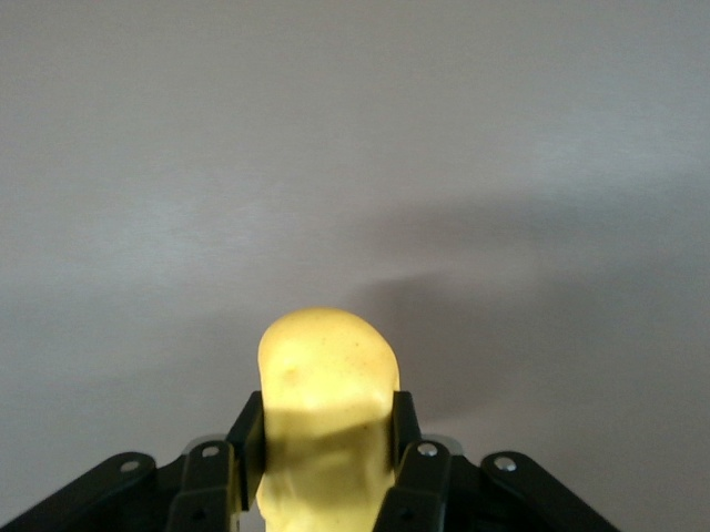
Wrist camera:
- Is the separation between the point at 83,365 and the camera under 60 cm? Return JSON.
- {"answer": true}
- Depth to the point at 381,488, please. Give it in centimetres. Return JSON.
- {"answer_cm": 14.1}
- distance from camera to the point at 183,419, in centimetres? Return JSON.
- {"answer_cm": 27.4}
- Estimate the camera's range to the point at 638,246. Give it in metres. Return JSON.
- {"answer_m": 0.260}
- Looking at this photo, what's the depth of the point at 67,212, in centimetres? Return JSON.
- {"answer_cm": 26.6}
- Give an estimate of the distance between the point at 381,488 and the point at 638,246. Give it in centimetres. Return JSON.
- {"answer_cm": 21.9}
